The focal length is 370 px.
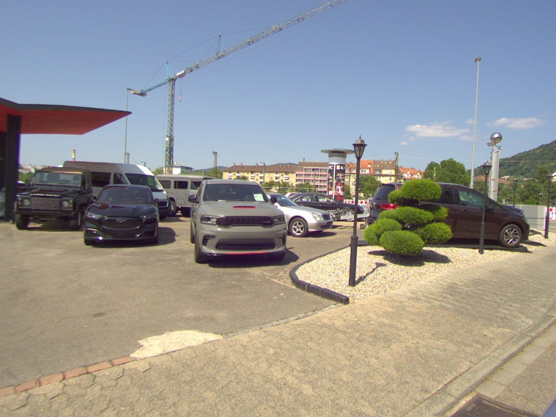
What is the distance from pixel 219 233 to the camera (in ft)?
22.9

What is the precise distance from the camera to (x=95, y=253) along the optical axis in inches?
340

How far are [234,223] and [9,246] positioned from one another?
6219mm

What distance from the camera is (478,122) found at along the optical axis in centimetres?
2303

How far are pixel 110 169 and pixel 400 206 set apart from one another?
1359cm

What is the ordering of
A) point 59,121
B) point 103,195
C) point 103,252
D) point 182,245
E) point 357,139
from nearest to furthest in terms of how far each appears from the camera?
1. point 357,139
2. point 103,252
3. point 182,245
4. point 103,195
5. point 59,121

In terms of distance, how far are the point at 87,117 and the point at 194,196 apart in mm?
8982

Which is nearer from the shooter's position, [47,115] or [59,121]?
[47,115]

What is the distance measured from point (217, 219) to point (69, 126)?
13058 mm

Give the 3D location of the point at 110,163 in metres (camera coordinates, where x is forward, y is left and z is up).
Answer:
(16.60, 7.55, 1.96)

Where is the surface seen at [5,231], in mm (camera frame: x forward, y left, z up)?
(11503, 8430, -666)

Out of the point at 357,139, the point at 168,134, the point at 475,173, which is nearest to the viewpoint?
the point at 357,139

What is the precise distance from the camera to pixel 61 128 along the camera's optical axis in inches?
680

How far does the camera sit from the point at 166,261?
772cm

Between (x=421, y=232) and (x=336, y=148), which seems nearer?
(x=421, y=232)

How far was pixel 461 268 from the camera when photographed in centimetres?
724

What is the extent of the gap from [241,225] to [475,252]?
5.99 m

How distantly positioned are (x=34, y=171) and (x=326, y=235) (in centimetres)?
1033

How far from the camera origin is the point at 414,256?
25.6 ft

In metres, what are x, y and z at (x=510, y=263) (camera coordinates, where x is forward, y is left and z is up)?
(7.94, -5.07, -1.16)

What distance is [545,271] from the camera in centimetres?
722

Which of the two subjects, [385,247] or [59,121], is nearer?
[385,247]

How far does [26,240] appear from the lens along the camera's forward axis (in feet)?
33.3
